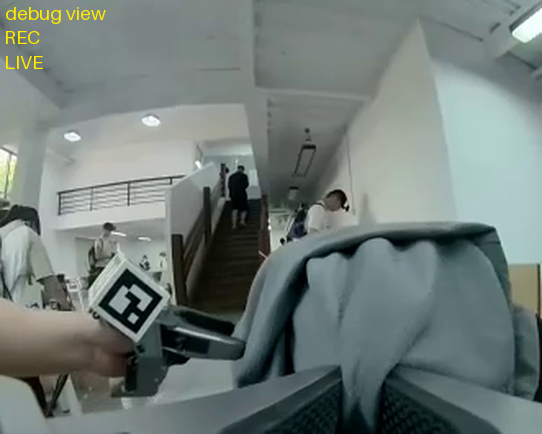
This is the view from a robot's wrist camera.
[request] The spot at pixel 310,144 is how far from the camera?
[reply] 11.3 feet.
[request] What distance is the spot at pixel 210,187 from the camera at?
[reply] 24.1 feet.
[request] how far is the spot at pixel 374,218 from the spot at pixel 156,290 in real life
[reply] 8.6 feet.
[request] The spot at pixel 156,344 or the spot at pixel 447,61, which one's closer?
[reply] The spot at pixel 156,344.
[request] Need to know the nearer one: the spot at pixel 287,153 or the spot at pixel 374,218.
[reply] The spot at pixel 374,218.
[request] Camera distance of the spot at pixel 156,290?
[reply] 0.9 feet.
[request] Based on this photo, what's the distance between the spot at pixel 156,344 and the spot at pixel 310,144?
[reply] 11.3 feet.
